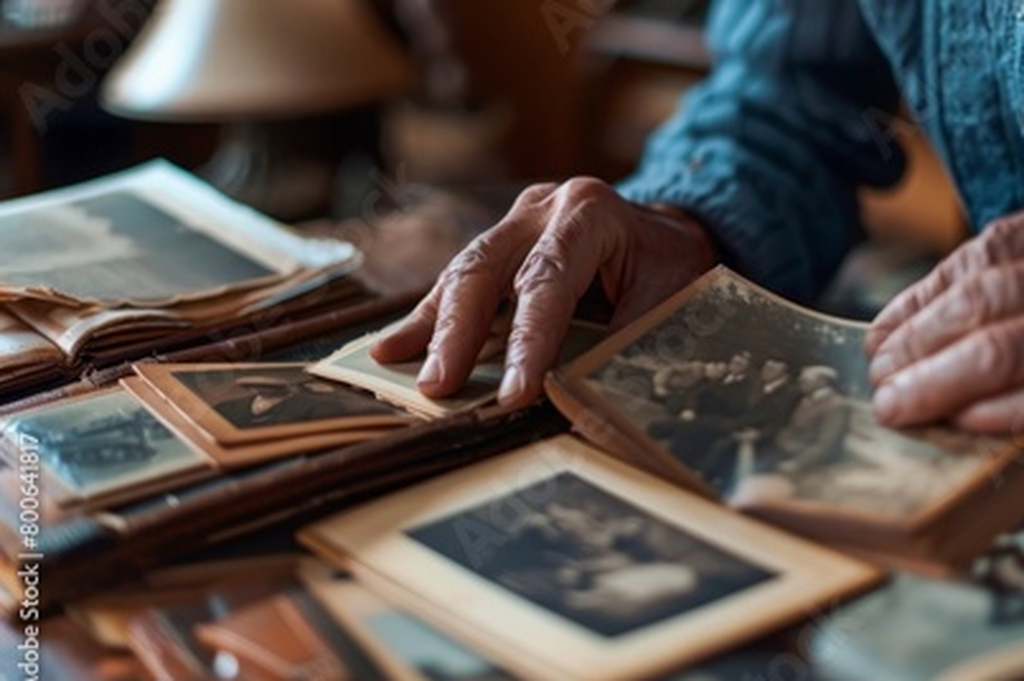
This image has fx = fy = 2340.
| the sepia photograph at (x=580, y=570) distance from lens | 77.3 cm |
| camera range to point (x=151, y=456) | 84.1 cm |
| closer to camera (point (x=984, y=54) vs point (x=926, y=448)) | point (x=926, y=448) |
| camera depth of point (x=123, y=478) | 82.4 cm |
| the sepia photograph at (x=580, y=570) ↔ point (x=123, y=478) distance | 17.2 cm |
